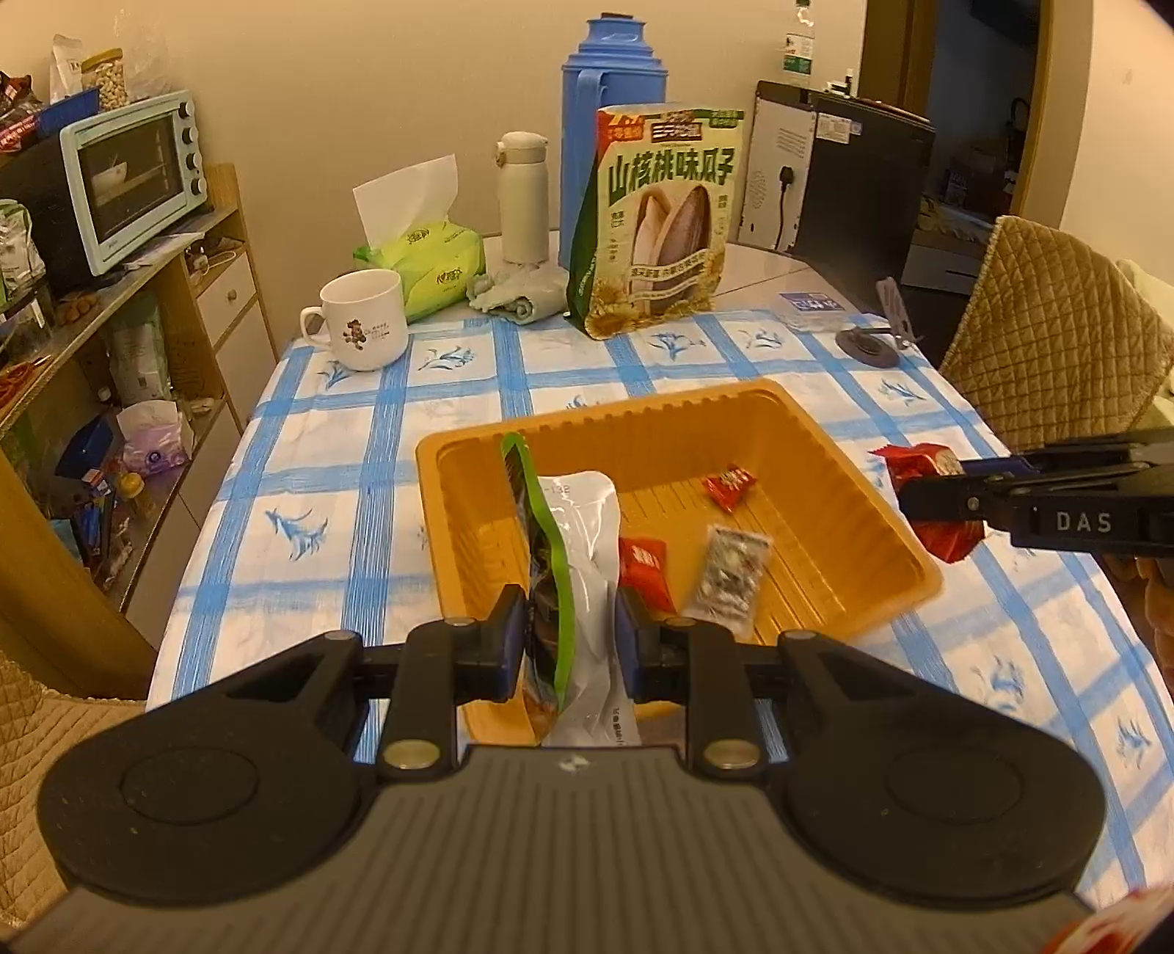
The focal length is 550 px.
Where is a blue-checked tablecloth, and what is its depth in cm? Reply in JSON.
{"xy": [344, 470], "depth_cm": 41.9}
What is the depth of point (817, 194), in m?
0.881
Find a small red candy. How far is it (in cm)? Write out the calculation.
Location: (727, 486)
Endpoints: (712, 501), (744, 469)
Size in the image = sqrt((744 - 712)**2 + (501 - 469)**2) = 45 px
True size ~ 3.4 cm
Distance from the camera = focal length * true size / size in the image = 550 * 3.4 / 45 = 41.6 cm
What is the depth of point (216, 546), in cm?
35.3
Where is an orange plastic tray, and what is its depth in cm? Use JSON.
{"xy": [822, 514], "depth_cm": 35.4}
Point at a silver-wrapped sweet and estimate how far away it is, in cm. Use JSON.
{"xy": [727, 577], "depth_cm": 32.2}
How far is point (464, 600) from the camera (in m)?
0.258
